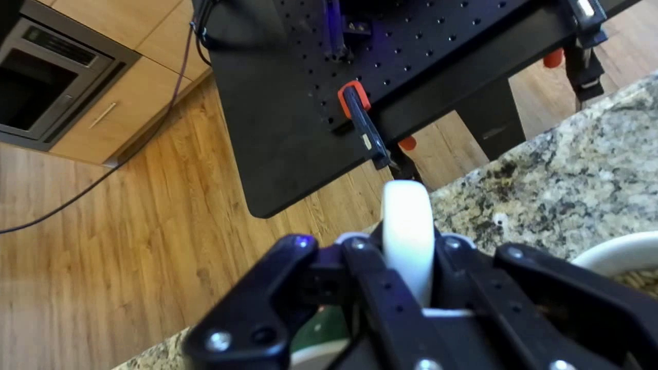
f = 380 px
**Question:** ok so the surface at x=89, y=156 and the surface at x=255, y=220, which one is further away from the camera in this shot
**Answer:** The surface at x=89, y=156

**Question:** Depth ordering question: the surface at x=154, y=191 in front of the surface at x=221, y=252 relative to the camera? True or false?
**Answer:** False

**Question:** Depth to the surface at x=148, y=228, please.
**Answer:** Roughly 1.88 meters

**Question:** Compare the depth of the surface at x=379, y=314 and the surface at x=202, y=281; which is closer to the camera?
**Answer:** The surface at x=379, y=314

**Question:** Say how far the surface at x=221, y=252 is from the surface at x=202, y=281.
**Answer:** Roughly 0.16 meters

